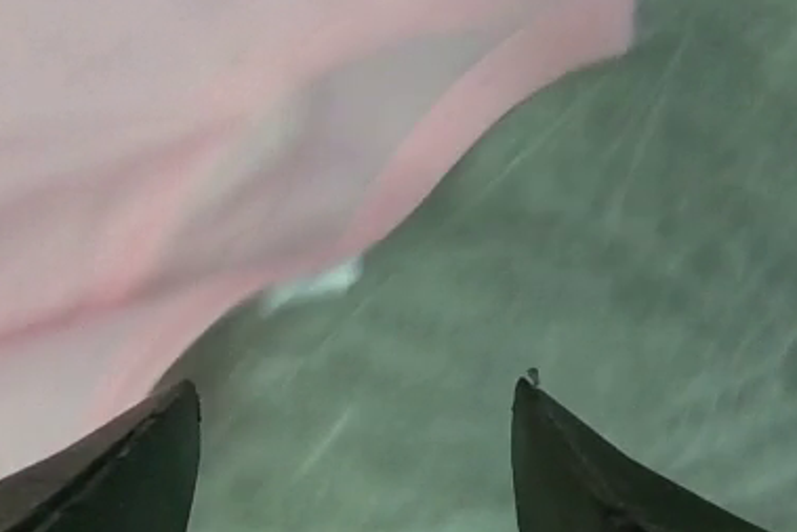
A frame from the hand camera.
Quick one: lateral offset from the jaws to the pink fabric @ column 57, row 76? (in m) 0.07 metres to the left
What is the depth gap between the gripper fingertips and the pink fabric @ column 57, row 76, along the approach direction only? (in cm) 8 centimetres
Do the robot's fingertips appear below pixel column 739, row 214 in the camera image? yes
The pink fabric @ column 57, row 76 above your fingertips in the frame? yes
